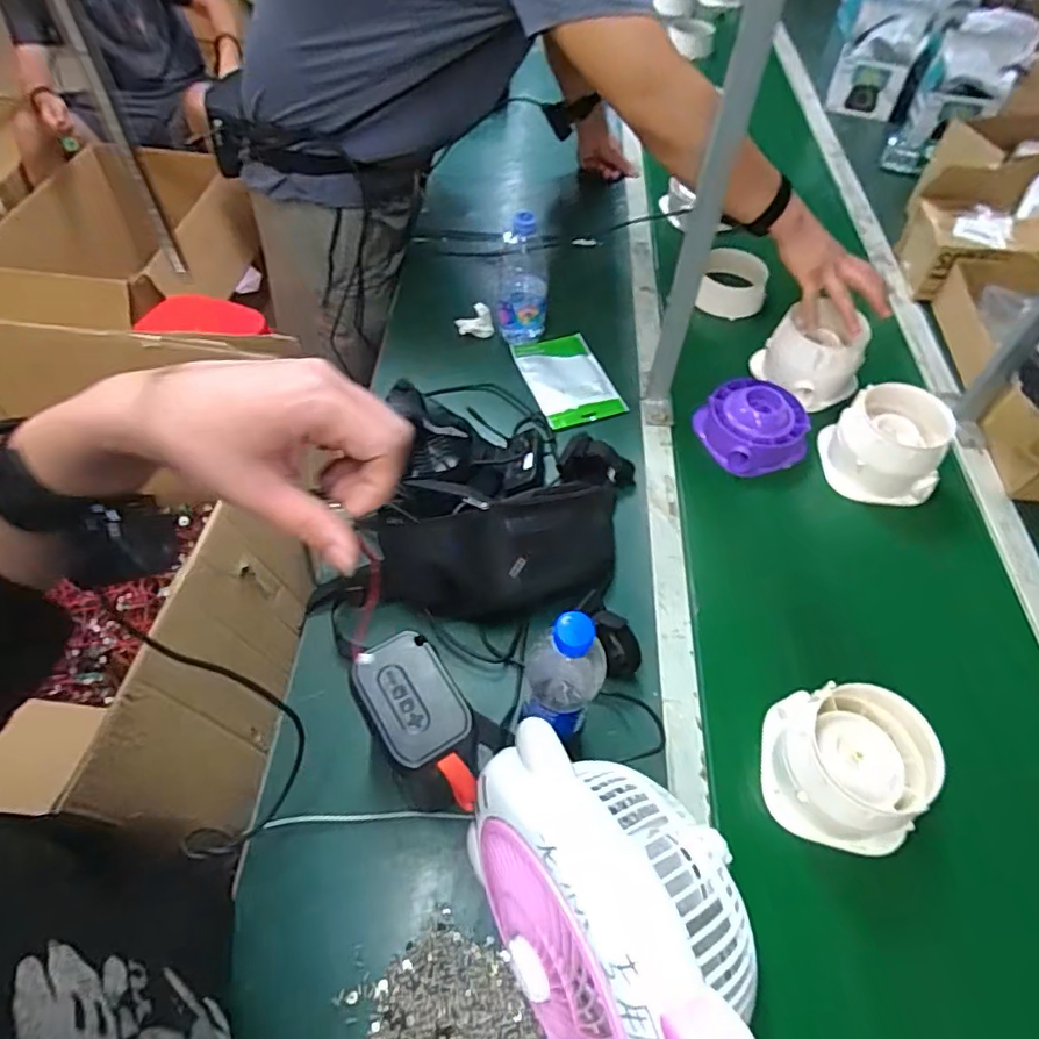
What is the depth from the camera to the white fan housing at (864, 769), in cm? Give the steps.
Edge pixels: (760, 769), (946, 769)
True size across the line of sight ≈ 18.0 cm
Apparent size = 946 - 760 = 186 px
Focal length ≈ 650 px
Depth = focal length × true size / apparent size = 650 × 18.0 / 186 = 62.9 cm
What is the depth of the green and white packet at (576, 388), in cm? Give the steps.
Edge pixels: (511, 347), (627, 411)
True size across the line of sight ≈ 19.8 cm
Apparent size = √((627 - 511)² + (411 - 347)²) = 132 px
Depth = focal length × true size / apparent size = 650 × 19.8 / 132 = 97.5 cm
